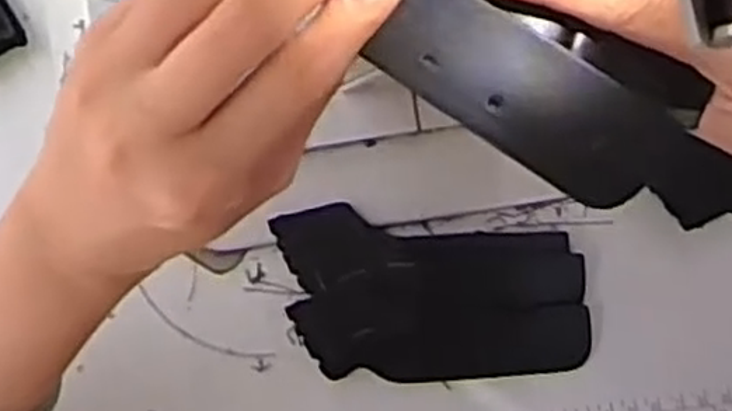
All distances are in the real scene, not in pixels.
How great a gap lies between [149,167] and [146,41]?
30mm

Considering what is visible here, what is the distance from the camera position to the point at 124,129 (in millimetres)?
231

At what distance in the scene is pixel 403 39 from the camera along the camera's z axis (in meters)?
0.24

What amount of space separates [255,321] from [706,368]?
0.20 meters

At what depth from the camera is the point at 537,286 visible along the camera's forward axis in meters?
0.43

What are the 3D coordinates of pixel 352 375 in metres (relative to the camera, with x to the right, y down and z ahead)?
(-0.006, 0.075, 0.429)

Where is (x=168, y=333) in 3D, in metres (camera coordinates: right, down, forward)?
(-0.089, 0.058, 0.441)

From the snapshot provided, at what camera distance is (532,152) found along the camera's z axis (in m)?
0.23

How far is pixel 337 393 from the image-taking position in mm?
428

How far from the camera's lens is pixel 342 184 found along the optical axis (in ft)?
1.48

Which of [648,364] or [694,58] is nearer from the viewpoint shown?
[694,58]

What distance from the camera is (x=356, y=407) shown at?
1.403ft

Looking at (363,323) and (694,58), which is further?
(363,323)

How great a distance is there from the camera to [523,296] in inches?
16.82

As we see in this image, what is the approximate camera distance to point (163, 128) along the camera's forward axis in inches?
9.07

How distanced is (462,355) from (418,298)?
3.2 centimetres

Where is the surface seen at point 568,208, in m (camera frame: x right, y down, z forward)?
(0.092, 0.001, 0.437)

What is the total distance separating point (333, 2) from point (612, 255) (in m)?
0.24

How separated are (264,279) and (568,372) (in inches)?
5.59

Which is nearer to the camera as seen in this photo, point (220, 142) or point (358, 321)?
point (220, 142)

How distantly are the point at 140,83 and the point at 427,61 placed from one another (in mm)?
70
